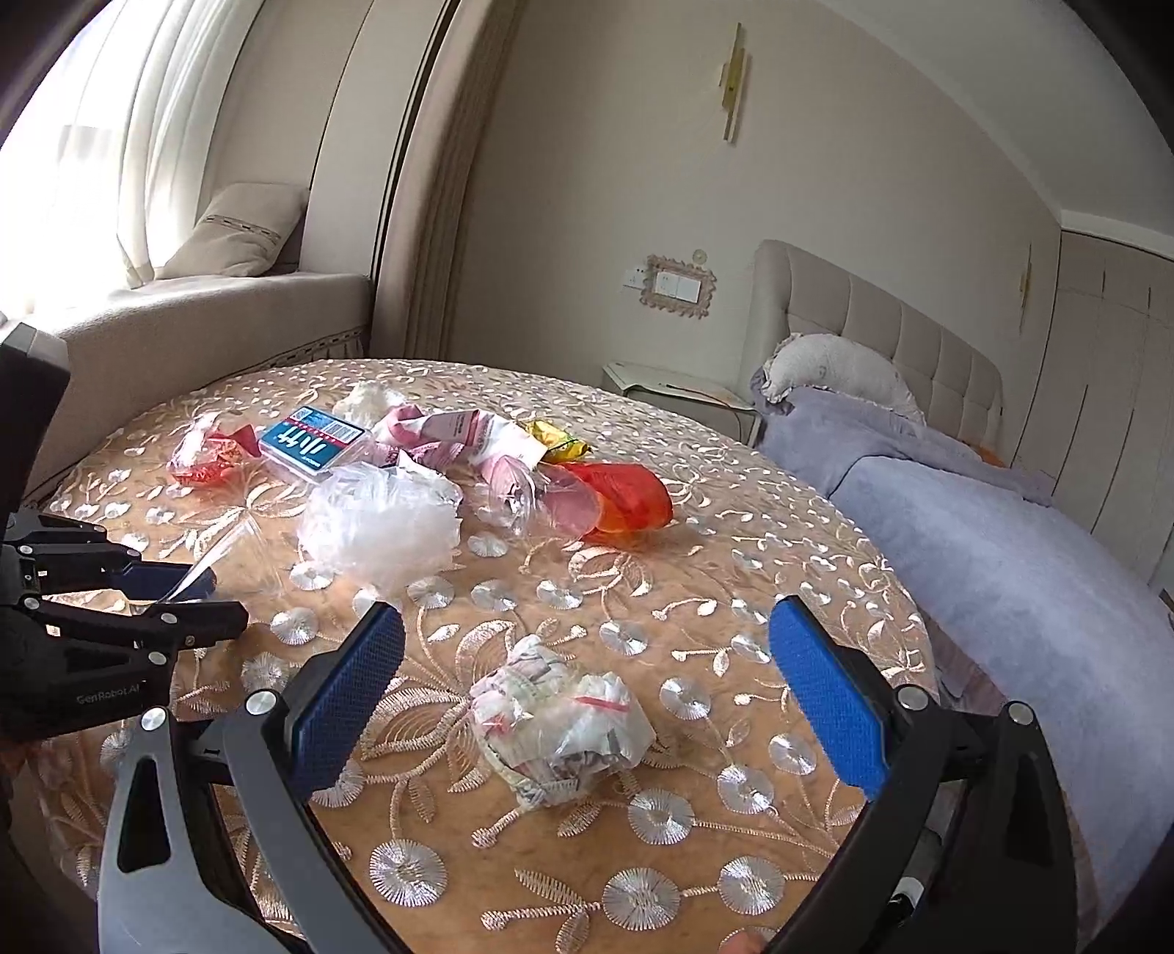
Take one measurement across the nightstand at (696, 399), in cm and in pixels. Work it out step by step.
True span ≈ 56.3 cm
Edge pixels: (606, 365), (759, 424)
Span in the image = √((759 − 606)² + (424 − 365)²) = 164 px
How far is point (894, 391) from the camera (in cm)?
146.0
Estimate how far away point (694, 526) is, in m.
0.348
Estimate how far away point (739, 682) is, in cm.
20.1
